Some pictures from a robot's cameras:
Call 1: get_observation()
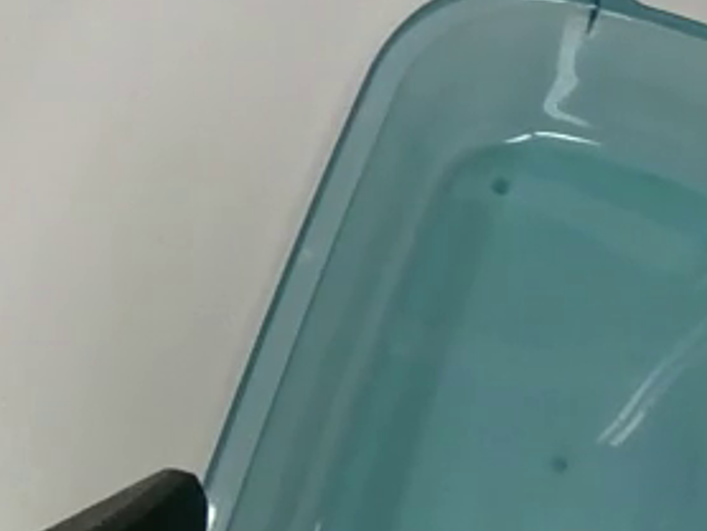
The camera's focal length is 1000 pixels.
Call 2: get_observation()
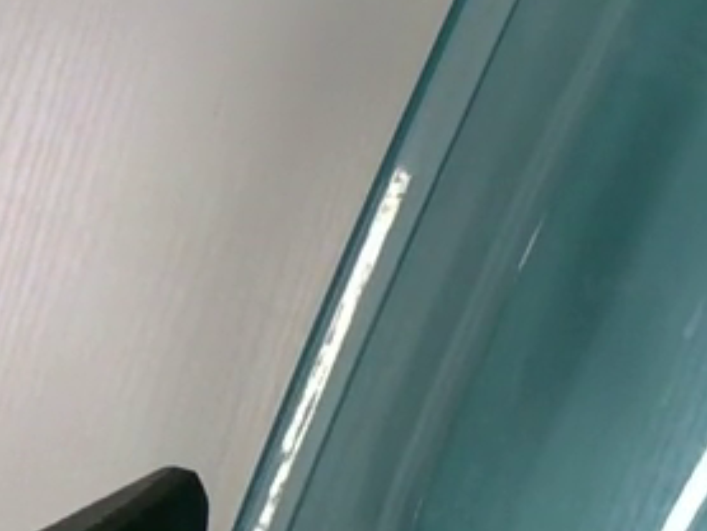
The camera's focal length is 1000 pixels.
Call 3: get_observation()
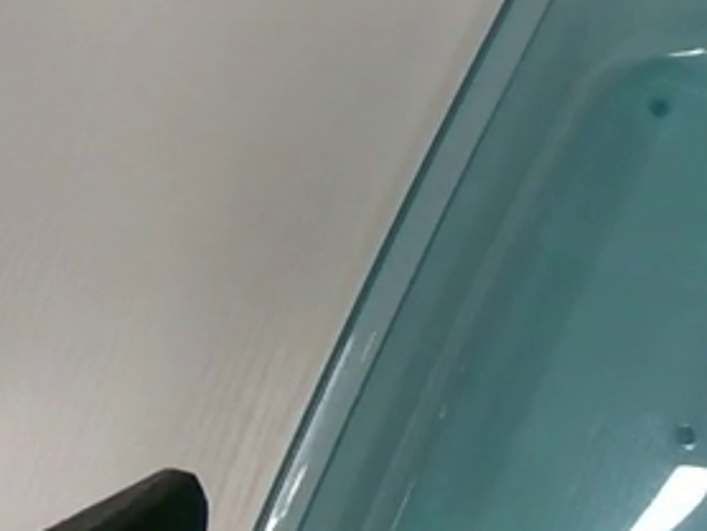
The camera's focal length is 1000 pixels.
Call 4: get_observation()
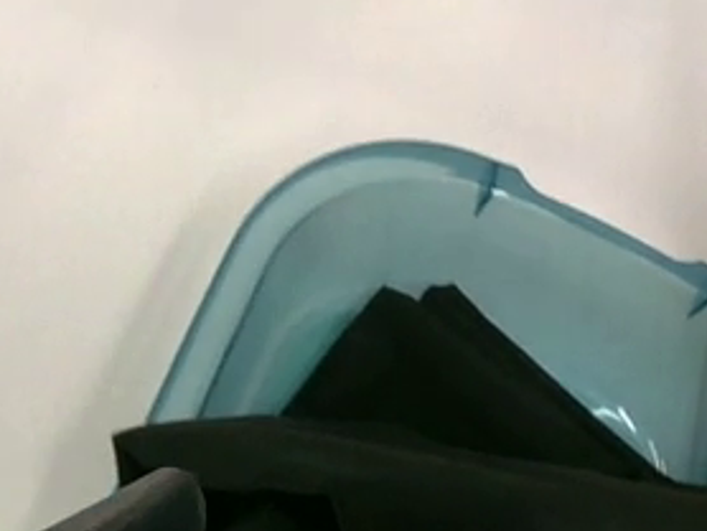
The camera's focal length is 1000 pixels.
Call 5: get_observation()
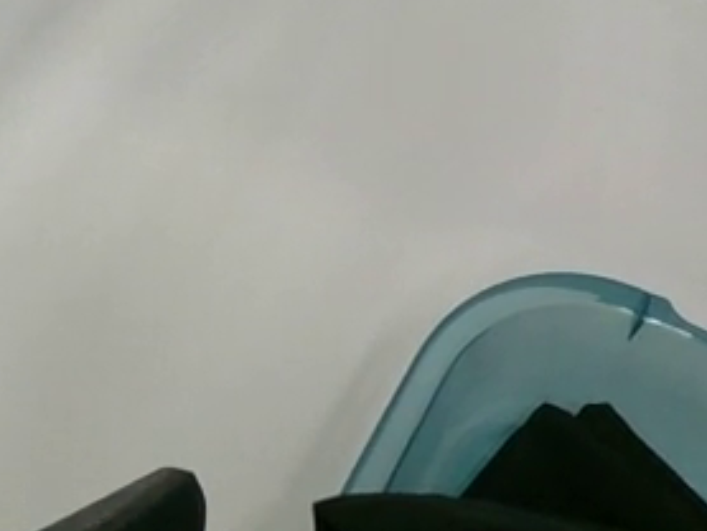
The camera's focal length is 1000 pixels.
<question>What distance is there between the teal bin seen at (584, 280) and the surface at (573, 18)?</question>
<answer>24.0 centimetres</answer>
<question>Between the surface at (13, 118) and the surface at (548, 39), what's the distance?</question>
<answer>28.8 centimetres</answer>
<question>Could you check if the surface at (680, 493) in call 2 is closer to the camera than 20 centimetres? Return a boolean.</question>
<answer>False</answer>
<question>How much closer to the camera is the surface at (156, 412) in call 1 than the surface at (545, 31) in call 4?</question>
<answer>7.5 centimetres</answer>
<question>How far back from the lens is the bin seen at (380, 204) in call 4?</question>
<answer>37.5 centimetres</answer>
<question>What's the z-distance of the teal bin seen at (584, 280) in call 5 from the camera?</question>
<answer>41.1 centimetres</answer>
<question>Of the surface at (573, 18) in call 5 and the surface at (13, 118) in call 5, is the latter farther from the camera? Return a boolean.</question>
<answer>False</answer>
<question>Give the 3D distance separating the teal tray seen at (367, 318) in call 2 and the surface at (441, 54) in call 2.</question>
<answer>6.6 centimetres</answer>
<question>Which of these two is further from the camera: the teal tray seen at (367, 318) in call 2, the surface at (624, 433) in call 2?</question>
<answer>The surface at (624, 433) in call 2</answer>
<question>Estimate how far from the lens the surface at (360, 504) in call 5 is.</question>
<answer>32.1 centimetres</answer>
